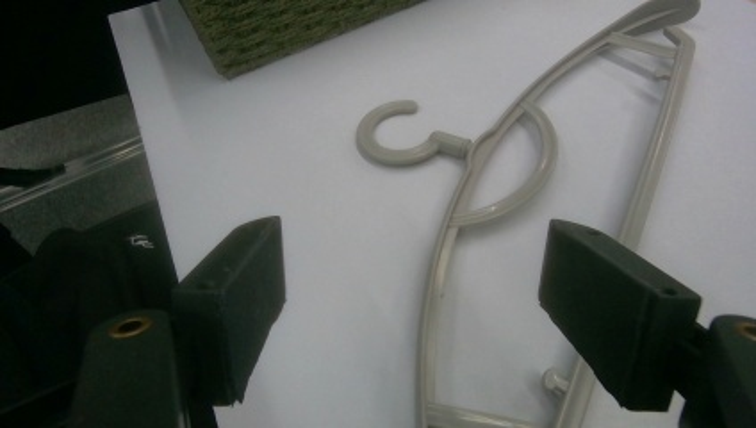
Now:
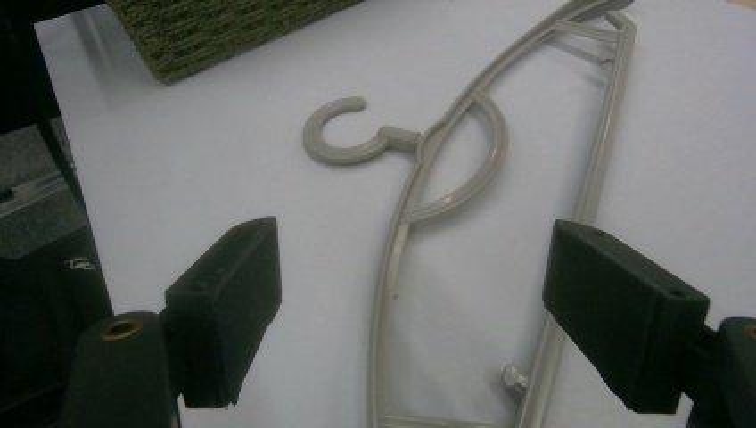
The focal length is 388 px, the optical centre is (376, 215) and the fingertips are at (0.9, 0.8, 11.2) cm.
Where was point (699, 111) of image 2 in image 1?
out of view
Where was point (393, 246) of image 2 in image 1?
[441, 248]
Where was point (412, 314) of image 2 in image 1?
[458, 314]
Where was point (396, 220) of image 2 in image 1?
[445, 223]
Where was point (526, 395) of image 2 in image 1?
[565, 398]
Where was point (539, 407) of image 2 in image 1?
[577, 410]
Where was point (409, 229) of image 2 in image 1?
[457, 232]
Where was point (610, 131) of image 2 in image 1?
[662, 149]
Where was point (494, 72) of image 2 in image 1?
[546, 82]
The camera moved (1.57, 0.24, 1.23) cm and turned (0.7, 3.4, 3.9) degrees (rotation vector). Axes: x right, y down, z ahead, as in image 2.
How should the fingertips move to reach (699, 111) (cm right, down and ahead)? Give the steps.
Match in image 1: out of view, so can't triangulate
Depth ≈ 25.0 cm
Right of the camera ≈ 21.1 cm
Down from the camera ≈ -6.8 cm
Offset = (right, down, depth) - fingertips = (21.1, -6.8, 25.0) - (0.9, 0.8, 11.2) = (20.2, -7.6, 13.8) cm
If I closed now, would that point be between the fingertips? no
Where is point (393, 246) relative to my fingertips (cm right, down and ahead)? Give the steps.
Match in image 1: (441, 248)
Lens distortion: small
Corrected for the turn = (441, 248) rotated by (-0.7, -3.4, -3.9) degrees = (420, 249)
Disparity in x = 420 - 393 = 27 px
Pixels from centre = 420 - 376 = 44 px
Depth = (focal length × move right - pixels from centre × move ahead) / disparity = (388 × 1.57 - 44 × 1.23) / 27 = (609.16 - 54.12) / 27 = 555.04 / 27 = 20.6 cm
Right of the camera = (x - centre x) × depth / focal length = (393 - 376) × 20.6 / 388 = 0.9 cm
Down from the camera = (y - centre y) × depth / focal length = (246 - 215) × 20.6 / 388 = 1.6 cm
Offset = (right, down, depth) - fingertips = (0.9, 1.6, 20.6) - (0.9, 0.8, 11.2) = (0.0, 0.8, 9.4) cm
If I closed now, would that point be between the fingertips? no
